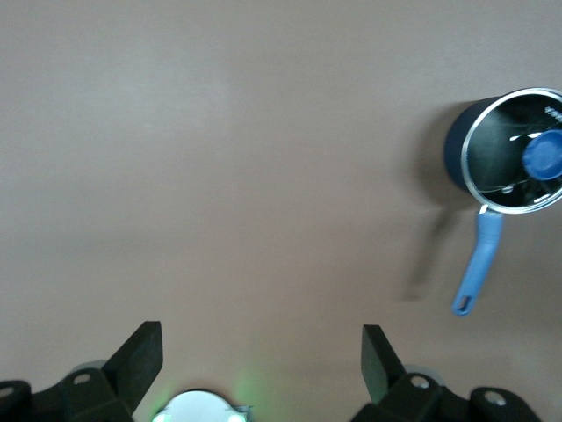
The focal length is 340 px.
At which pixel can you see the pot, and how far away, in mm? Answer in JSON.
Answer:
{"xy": [500, 149], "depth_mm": 534}

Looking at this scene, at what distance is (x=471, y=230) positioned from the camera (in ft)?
1.928

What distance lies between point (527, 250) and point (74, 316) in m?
0.855

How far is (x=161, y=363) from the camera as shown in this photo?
0.502 feet

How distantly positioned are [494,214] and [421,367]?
13.54 inches

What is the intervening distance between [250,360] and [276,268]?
0.204 metres

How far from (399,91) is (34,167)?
631mm

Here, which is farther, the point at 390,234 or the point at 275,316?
the point at 275,316

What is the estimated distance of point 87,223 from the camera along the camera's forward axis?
24.12 inches

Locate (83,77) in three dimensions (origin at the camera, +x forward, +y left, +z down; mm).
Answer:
(548, 325, -222)

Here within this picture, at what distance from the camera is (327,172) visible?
0.572 meters

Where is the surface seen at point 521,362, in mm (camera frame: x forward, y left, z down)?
(650, -458, 285)

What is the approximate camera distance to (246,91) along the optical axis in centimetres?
54.4

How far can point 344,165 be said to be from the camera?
1.864ft

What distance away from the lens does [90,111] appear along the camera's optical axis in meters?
0.561

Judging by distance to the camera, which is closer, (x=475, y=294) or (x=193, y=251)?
(x=475, y=294)

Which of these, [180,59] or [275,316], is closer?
[180,59]

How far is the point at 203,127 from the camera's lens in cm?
56.1
